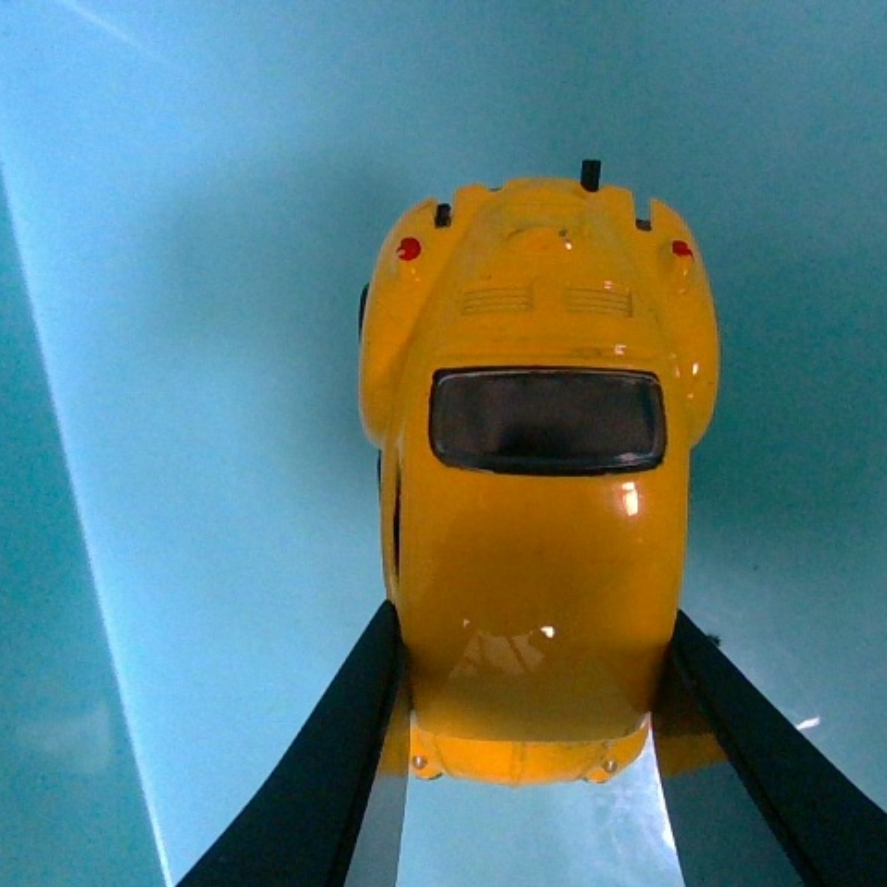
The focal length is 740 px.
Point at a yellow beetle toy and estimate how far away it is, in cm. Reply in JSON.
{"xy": [540, 464], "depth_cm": 8.1}
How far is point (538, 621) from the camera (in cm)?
8.4
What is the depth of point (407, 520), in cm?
8.4
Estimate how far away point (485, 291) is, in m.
0.084
